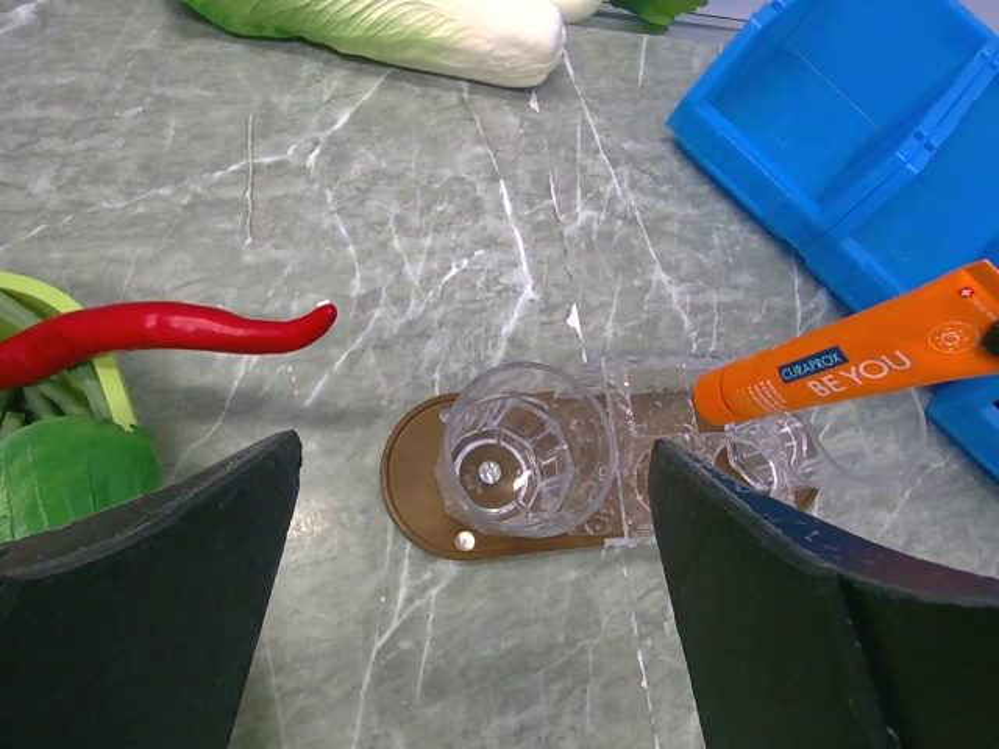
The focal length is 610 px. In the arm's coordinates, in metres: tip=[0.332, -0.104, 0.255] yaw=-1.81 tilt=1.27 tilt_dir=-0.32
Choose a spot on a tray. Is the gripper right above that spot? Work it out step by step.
Tray: pixel (419, 487)
Where the gripper would land: (385, 550)
Gap right in the picture ~ 0.015 m
Gap up in the picture ~ 0.033 m
Picture right, in the arm's axes = (cos(yaw), sin(yaw)) = (cos(-1.81), sin(-1.81)) = (-0.237, -0.972)
Picture up, in the arm's axes = (-sin(yaw), cos(yaw)) = (0.972, -0.237)
Move = gap right * picture right + gap up * picture up = 0.015 * (-0.237, -0.972) + 0.033 * (0.972, -0.237) = (0.029, -0.022) m
Goal = tip + move = (0.332, -0.104) + (0.029, -0.022) = (0.361, -0.126) m
Length of the move = sqrt(0.029**2 + (-0.022)**2) = 0.036 m
Lined up (within 0.02 m)? 0.036 >= 0.02, so no
